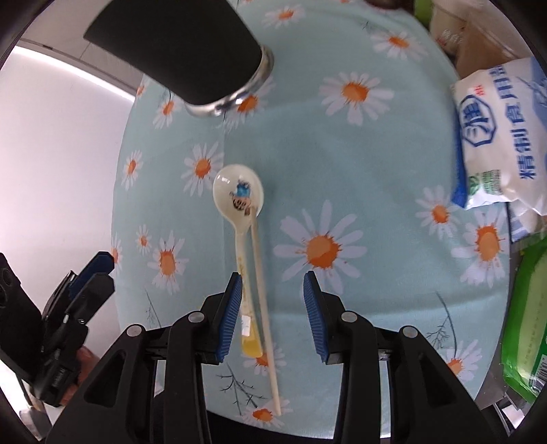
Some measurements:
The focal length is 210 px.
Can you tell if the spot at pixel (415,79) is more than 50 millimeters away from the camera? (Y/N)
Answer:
Y
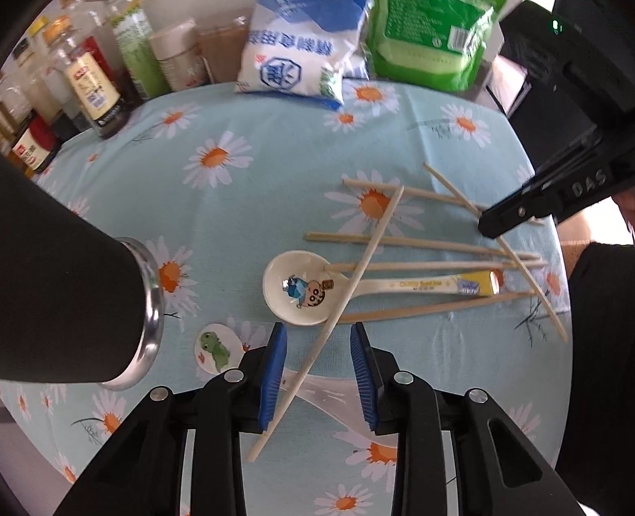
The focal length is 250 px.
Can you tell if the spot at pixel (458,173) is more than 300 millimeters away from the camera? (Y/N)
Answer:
N
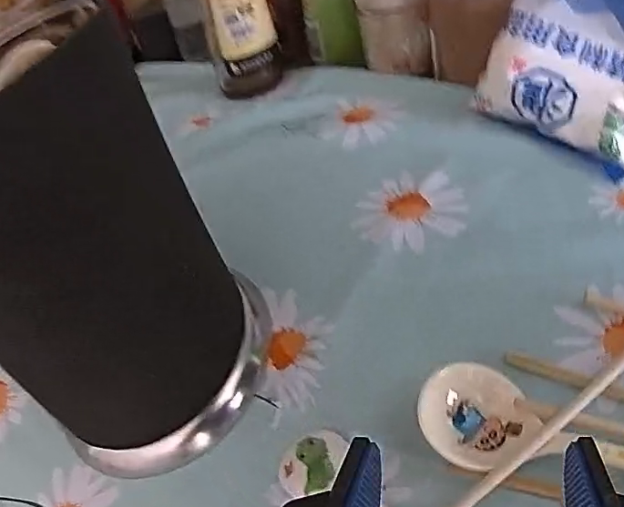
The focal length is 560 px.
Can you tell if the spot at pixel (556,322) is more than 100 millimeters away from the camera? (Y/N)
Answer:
Y
